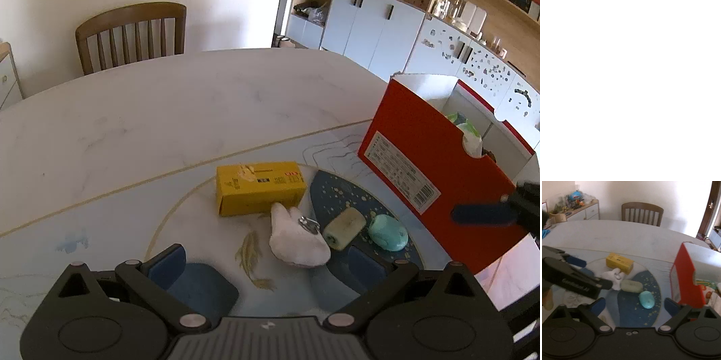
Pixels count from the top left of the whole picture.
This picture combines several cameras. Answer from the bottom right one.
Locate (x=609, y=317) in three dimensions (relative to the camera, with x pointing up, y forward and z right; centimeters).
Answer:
(-9.7, 19.4, -4.7)

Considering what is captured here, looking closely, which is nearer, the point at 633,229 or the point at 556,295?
the point at 556,295

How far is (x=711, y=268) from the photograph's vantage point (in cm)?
24.0

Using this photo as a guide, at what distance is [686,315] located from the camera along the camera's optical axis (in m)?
0.068

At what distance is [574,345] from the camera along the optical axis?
36 mm

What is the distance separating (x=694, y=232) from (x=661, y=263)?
116.8 centimetres

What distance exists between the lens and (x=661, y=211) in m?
0.923

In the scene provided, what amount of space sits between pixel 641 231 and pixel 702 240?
258.3 cm

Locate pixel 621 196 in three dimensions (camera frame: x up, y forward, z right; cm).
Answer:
(85.2, 95.2, -12.1)

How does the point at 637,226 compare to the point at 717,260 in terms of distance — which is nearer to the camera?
the point at 717,260

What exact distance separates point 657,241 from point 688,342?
1.363 ft

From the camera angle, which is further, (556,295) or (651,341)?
(556,295)

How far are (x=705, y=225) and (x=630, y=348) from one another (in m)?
3.347

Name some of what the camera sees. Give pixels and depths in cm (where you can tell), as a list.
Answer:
- red open box (687, 277): 16.8 cm
- yellow box (620, 262): 26.1 cm
- wooden chair (642, 213): 102.9 cm
- metal ring (616, 273)
- blue glove (544, 234)
- pale green oblong bar (632, 286): 22.7 cm

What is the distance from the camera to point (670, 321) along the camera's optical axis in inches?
2.45

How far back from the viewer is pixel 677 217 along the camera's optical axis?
101.1cm

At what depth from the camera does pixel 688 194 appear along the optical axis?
0.774 metres

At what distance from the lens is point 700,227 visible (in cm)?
231.0
